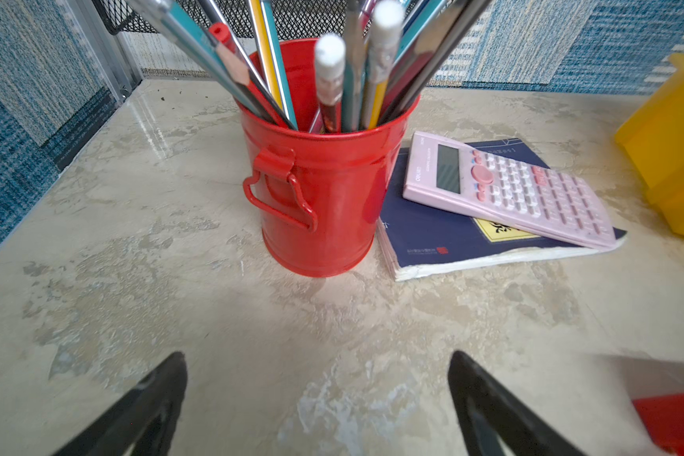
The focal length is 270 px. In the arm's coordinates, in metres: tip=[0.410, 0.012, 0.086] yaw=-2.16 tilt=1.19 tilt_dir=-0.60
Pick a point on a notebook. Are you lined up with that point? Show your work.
Notebook: at (444, 236)
Where the gripper would land if it went straight down: (311, 400)
Error right in the image ≈ 0.098 m
Error up in the image ≈ 0.092 m
Image right, in the arm's axes = (cos(yaw), sin(yaw)) = (cos(-2.16), sin(-2.16)) = (-0.556, -0.831)
Image up, in the arm's axes = (-sin(yaw), cos(yaw)) = (0.831, -0.556)
Move = error right × image right + error up × image up = 0.098 × (-0.556, -0.831) + 0.092 × (0.831, -0.556) = (0.022, -0.133) m
Target = tip + move = (0.410, 0.012) + (0.022, -0.133) = (0.432, -0.121) m
Distance to move = √(0.022² + (-0.133)²) = 0.135 m
Lined up (within 0.02 m)? 0.135 ≥ 0.02, so no
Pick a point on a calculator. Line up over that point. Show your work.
Calculator: at (506, 188)
Where the gripper would land if it went straight down: (311, 400)
Error right in the image ≈ 0.158 m
Error up in the image ≈ 0.129 m
Image right, in the arm's axes = (cos(yaw), sin(yaw)) = (cos(-2.16), sin(-2.16)) = (-0.556, -0.831)
Image up, in the arm's axes = (-sin(yaw), cos(yaw)) = (0.831, -0.556)
Move = error right × image right + error up × image up = 0.158 × (-0.556, -0.831) + 0.129 × (0.831, -0.556) = (0.019, -0.203) m
Target = tip + move = (0.410, 0.012) + (0.019, -0.203) = (0.429, -0.191) m
Distance to move = √(0.019² + (-0.203)²) = 0.204 m
Lined up before the move (within 0.02 m)? 0.204 ≥ 0.02, so no
